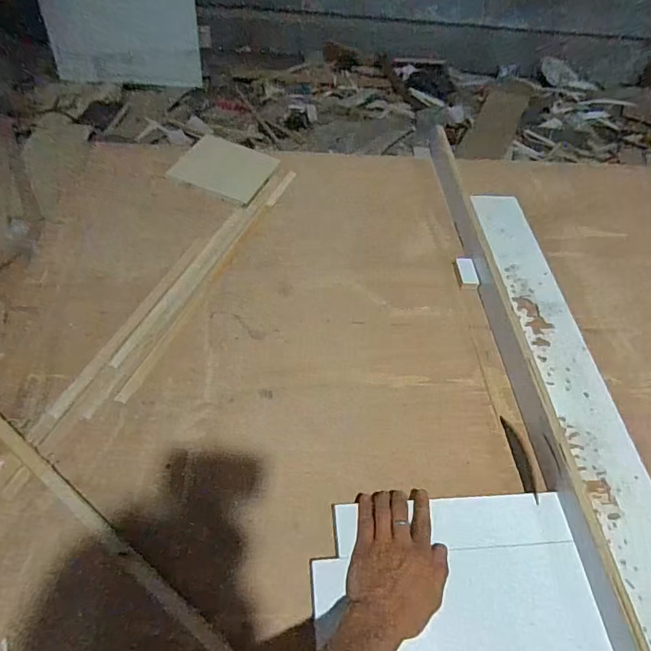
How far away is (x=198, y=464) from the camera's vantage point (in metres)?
0.60

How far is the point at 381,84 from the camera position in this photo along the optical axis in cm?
257.1

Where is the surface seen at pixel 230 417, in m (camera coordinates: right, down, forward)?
(-0.131, 0.128, 0.645)

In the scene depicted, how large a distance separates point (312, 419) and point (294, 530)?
149 mm

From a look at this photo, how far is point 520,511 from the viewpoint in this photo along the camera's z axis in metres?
0.59

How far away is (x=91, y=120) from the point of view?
2178 mm

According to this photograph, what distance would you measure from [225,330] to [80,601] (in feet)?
1.25

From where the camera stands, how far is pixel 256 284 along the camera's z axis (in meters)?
0.78

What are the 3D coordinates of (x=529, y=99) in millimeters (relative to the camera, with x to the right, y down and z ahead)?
(1082, -1198, 2473)

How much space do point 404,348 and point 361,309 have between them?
98mm

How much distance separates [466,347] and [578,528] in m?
0.29

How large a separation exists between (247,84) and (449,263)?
2.02 m

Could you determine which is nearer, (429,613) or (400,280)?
(429,613)

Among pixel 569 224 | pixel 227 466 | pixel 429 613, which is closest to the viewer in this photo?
pixel 429 613

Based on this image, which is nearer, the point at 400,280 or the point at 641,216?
the point at 400,280

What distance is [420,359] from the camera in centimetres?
73.3

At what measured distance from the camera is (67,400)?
62.6cm

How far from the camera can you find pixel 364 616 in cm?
46.1

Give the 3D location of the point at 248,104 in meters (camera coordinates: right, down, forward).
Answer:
(-0.376, -1.087, 2.293)

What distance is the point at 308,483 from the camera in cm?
61.1

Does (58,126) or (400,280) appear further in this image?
(58,126)

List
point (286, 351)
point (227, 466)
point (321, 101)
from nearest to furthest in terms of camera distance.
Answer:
1. point (227, 466)
2. point (286, 351)
3. point (321, 101)

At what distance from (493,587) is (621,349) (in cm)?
46.8
